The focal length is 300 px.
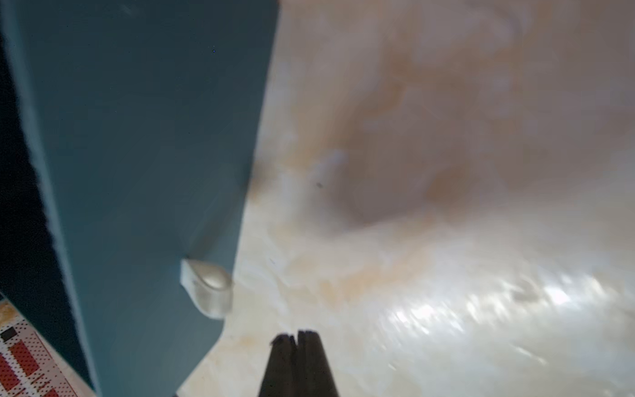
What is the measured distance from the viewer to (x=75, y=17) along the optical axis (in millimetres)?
44

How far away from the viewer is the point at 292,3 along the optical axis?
89 millimetres

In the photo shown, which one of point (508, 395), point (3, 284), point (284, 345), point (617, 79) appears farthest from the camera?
point (3, 284)

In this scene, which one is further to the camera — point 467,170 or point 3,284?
point 3,284

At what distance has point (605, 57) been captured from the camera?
66mm

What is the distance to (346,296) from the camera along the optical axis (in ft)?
0.409

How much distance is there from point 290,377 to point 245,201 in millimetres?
72

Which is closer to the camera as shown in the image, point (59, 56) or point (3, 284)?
point (59, 56)

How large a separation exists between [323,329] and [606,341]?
0.299 ft

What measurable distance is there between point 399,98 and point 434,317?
70 mm

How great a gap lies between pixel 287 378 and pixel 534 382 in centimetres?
7.9

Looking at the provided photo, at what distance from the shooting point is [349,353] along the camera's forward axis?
5.39 inches

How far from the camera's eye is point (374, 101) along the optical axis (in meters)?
0.089

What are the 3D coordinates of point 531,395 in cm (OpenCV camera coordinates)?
(6.7, 5.7, 10.4)

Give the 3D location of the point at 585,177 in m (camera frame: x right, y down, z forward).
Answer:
(0.061, -0.005, 0.075)

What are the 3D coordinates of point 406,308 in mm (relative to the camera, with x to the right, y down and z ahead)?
(31, 37, 114)

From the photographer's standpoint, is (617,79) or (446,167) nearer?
(617,79)

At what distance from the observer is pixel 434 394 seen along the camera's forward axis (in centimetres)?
12.3

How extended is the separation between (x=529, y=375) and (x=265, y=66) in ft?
0.401

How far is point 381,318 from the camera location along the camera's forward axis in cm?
12.1

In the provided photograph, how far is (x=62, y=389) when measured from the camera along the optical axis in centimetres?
61.9

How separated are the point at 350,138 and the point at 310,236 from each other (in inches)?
1.64

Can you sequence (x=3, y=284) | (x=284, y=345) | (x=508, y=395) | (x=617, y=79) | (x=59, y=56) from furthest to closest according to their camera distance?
(x=3, y=284) > (x=508, y=395) > (x=284, y=345) > (x=617, y=79) > (x=59, y=56)
